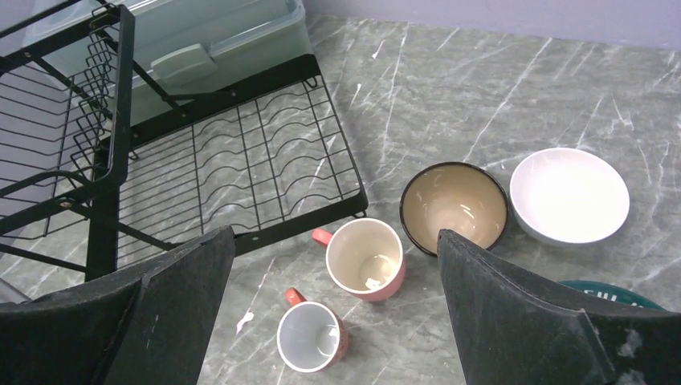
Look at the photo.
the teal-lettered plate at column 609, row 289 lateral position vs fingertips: Right: 0.267 m.
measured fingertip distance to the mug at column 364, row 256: 0.319 m.
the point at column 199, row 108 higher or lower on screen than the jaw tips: Higher.
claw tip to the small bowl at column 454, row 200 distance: 0.336 m.
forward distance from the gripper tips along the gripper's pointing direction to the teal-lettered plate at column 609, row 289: 0.066 m.
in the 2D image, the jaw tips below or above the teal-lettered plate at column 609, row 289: Above.
